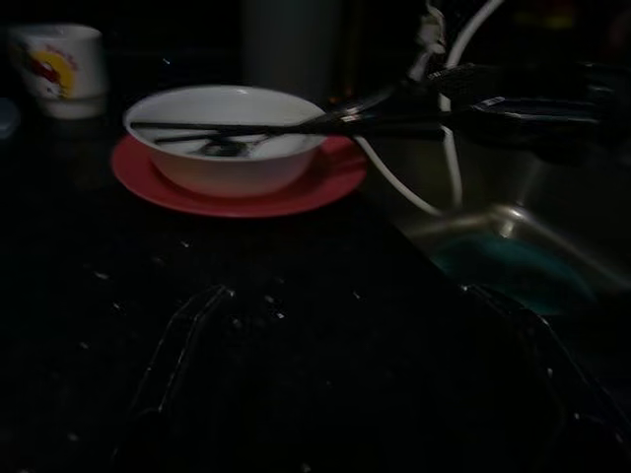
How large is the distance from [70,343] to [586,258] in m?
0.710

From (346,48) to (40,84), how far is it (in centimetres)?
34.8

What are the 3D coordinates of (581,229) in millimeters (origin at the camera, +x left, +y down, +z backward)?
(-436, -10, -654)

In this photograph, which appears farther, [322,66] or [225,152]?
[322,66]

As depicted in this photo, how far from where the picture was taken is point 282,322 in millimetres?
222

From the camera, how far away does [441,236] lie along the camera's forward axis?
667mm

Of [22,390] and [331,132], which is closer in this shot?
[22,390]

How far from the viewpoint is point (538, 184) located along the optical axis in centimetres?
68.7

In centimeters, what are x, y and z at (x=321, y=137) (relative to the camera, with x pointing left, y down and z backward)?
(-0.4, -7.5, -30.8)

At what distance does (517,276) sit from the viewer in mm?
525

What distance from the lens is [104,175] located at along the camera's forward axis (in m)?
0.333

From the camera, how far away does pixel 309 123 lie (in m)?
0.303

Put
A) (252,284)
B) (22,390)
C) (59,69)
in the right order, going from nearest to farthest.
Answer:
(22,390) → (252,284) → (59,69)

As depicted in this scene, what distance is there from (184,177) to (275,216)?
69 mm

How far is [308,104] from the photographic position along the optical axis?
0.355 meters

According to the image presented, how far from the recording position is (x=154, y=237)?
0.272 metres

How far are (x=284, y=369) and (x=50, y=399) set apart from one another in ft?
0.334

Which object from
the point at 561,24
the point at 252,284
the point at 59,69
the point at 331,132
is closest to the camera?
the point at 252,284

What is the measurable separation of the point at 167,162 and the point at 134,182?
4.2 cm

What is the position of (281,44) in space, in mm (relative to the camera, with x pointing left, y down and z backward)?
(37, -206, -433)

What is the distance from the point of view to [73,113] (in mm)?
421

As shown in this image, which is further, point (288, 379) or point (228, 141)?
point (228, 141)

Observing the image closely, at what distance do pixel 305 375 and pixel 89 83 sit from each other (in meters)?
0.388
